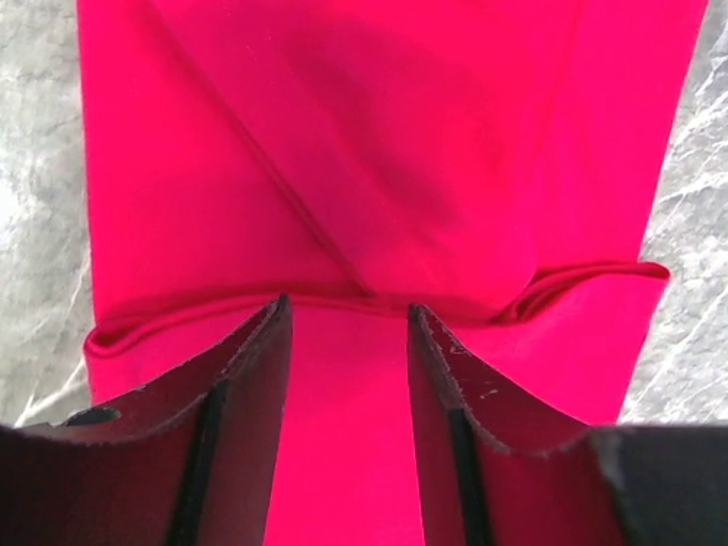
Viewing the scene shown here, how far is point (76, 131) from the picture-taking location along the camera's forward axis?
0.165m

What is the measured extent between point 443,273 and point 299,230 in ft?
0.195

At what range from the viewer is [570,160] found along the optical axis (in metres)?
0.234

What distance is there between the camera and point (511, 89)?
0.667 ft

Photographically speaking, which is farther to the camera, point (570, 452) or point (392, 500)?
point (392, 500)

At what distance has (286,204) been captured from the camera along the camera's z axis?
0.192 m

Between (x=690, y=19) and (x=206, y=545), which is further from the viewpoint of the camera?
(x=690, y=19)

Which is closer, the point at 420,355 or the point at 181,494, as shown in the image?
the point at 181,494

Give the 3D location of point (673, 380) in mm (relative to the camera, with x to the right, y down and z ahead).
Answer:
(183, 64, 336)

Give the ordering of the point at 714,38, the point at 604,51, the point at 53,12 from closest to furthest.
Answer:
the point at 53,12 < the point at 604,51 < the point at 714,38

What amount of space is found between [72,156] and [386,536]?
0.699ft

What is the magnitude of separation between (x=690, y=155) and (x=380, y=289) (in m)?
0.171

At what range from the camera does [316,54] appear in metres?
0.174

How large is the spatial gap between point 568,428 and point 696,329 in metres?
0.303

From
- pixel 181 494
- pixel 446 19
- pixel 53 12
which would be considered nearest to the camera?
pixel 181 494

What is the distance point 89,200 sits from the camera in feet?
0.555

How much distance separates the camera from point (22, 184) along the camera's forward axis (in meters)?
0.166

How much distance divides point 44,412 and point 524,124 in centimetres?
19.9

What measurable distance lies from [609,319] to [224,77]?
19.9 centimetres

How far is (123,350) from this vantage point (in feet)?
0.585

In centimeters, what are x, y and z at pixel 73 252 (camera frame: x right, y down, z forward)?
(-9.1, -0.6, 17.9)

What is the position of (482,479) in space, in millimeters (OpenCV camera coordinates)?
(10, 18, 50)

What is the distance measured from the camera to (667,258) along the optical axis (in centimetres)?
28.9
